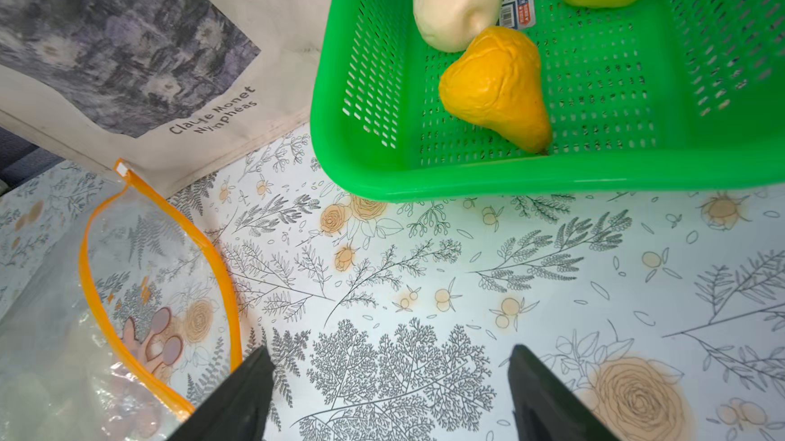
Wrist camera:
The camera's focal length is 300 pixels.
Is the green basket near (680,77) positioned less than 0.65 m from the arm's fingertips? (Y/N)

Y

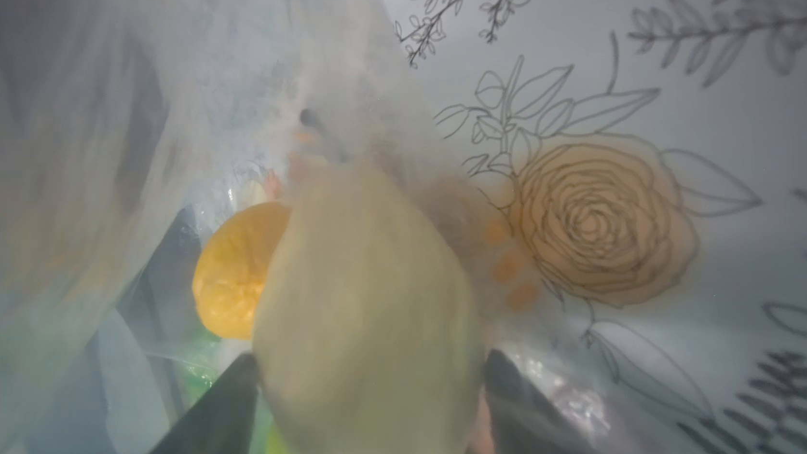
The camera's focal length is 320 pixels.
Is the orange-yellow fruit near (231,269) positioned less than 0.05 m from the arm's fingertips? (Y/N)

N

